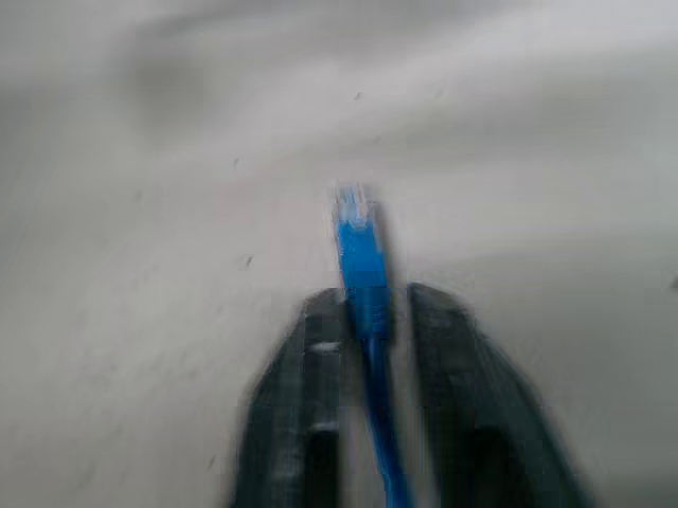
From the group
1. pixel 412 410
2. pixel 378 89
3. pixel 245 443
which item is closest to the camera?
pixel 245 443

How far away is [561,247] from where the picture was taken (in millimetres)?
108

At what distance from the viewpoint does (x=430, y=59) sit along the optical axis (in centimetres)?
14.0

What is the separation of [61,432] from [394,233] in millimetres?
97

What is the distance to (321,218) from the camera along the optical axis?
11.8cm

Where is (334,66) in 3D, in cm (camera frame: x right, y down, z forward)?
(0.0, -6.5, 14.3)

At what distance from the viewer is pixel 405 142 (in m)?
0.13

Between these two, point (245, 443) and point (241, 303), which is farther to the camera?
point (241, 303)

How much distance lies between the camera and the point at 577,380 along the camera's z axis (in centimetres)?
9.2

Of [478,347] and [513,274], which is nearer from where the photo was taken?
[478,347]

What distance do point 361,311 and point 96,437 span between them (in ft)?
0.23

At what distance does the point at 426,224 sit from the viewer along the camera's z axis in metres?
0.12

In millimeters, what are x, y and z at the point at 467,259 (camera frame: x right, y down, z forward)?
(35, 1, 110)

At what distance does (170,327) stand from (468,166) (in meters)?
0.09

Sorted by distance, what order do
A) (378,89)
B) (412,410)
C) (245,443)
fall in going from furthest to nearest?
(378,89) → (412,410) → (245,443)

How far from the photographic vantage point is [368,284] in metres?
0.10

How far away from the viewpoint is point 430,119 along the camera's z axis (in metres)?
0.13

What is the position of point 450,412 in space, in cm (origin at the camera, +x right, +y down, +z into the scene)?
(1.9, 2.6, 6.8)

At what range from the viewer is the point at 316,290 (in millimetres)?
109

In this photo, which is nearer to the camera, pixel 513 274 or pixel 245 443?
pixel 245 443

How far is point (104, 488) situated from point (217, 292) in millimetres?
51

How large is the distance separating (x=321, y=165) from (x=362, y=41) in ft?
0.18

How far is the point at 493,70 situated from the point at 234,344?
11.8 centimetres
